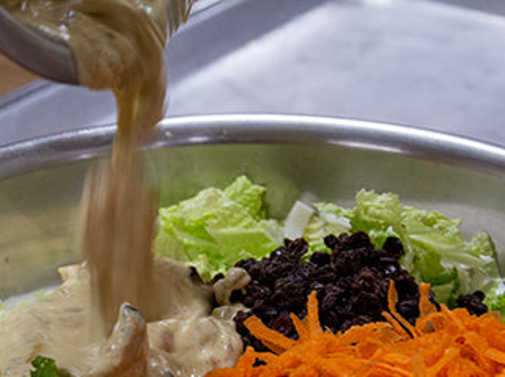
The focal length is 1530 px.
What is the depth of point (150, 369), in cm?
59.8
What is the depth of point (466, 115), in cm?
89.0
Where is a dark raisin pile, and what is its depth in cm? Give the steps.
Pixel: (332, 285)
Endpoints: (232, 297), (480, 300)
Size in the image = √((480 - 232)² + (300 - 297)²) = 248 px
True size ≈ 10.6 cm
Distance from the camera = focal length · true size / size in the image = 1530 · 10.6 / 248 = 65.4 cm
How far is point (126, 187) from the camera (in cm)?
61.6
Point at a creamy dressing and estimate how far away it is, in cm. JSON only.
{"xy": [114, 354], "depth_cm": 59.0}
